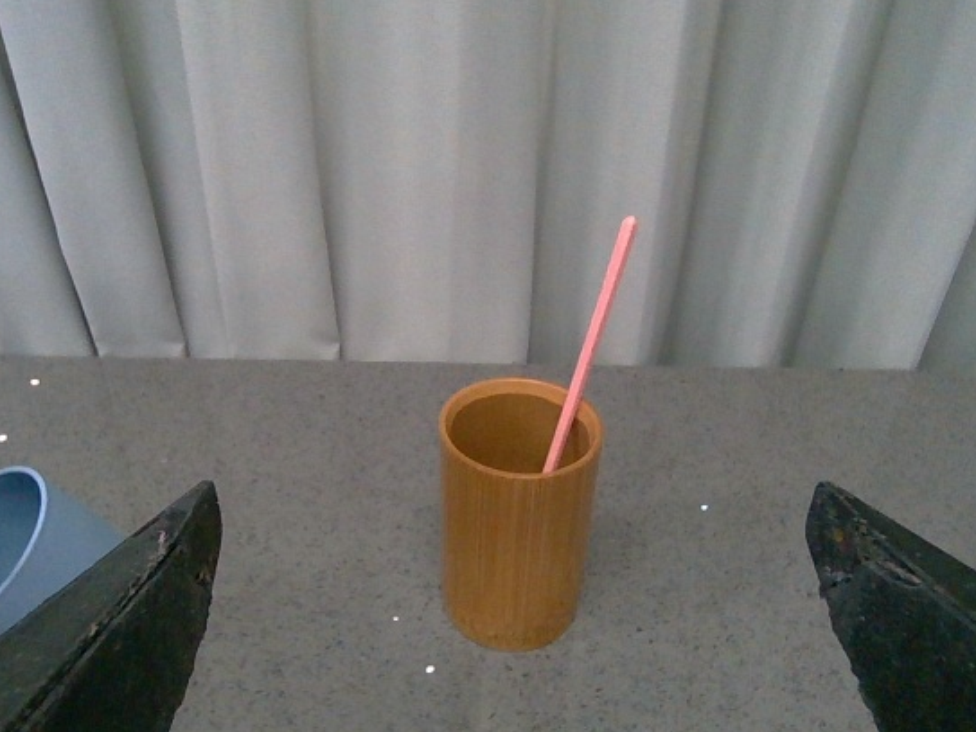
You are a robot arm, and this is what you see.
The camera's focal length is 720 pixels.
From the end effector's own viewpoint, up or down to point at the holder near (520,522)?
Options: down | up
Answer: down
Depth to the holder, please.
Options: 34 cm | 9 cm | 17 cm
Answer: 34 cm
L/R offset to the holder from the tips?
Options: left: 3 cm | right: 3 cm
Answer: right: 3 cm
